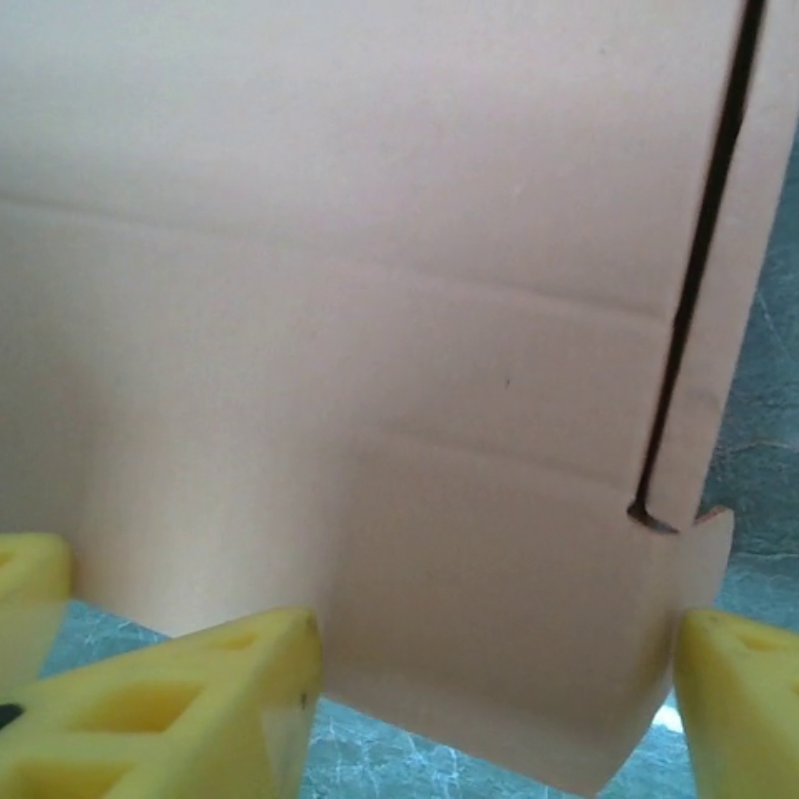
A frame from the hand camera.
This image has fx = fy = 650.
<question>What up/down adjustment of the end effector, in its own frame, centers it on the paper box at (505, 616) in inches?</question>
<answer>A correction of 0.4 inches up.</answer>
